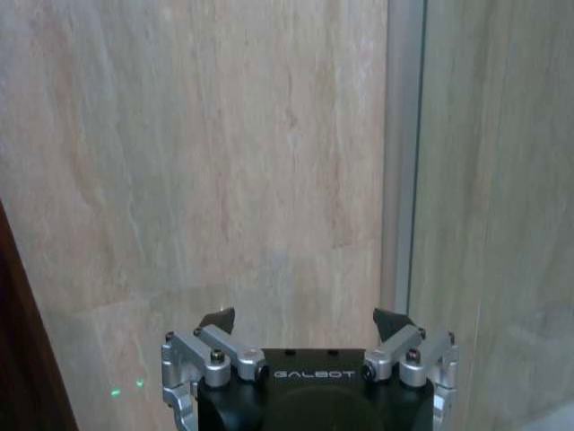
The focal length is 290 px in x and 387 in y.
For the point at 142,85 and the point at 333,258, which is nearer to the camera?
the point at 142,85

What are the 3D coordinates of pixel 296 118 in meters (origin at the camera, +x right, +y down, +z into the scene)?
(0.009, -0.095, 0.360)

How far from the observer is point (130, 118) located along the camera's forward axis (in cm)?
32.6

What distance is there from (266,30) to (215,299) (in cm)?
26.4

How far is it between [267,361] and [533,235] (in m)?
0.550

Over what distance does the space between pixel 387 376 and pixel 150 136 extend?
0.317 metres

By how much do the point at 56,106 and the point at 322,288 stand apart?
1.181 ft

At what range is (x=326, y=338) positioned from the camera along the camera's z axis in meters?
0.448

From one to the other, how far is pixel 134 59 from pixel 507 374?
0.740m

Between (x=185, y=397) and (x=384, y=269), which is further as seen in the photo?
(x=384, y=269)

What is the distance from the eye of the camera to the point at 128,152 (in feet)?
1.098

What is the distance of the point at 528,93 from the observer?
418 mm

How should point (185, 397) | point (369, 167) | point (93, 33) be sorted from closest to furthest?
point (185, 397) → point (93, 33) → point (369, 167)

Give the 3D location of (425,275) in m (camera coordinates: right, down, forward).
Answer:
(0.220, 0.066, 0.468)

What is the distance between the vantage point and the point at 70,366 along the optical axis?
38.2 cm

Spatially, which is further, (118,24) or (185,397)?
(118,24)

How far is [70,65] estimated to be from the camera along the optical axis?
0.303 m

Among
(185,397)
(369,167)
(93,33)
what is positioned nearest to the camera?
(185,397)

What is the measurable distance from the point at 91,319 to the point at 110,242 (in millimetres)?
85

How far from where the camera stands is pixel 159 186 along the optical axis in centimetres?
35.0

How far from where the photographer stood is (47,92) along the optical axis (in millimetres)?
305

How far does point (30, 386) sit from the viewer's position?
36.2cm

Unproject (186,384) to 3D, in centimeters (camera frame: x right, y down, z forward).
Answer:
(-5.3, 6.2, 14.7)
